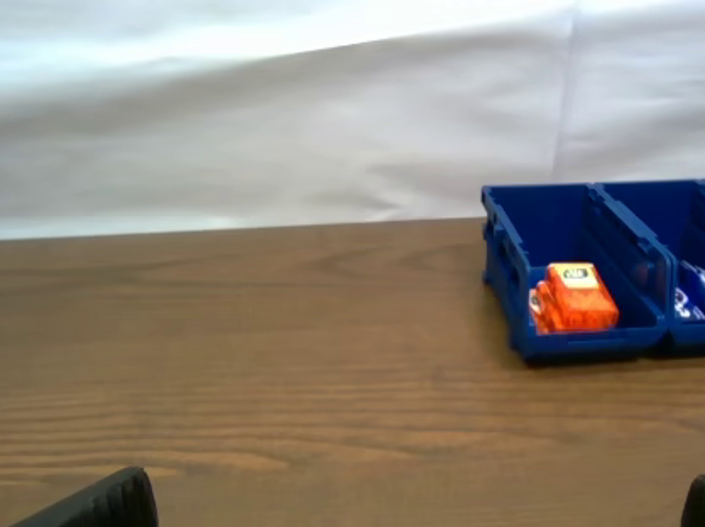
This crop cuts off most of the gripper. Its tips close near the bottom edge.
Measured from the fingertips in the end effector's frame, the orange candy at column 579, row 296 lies 10 cm right, 9 cm down and 28 cm forward.
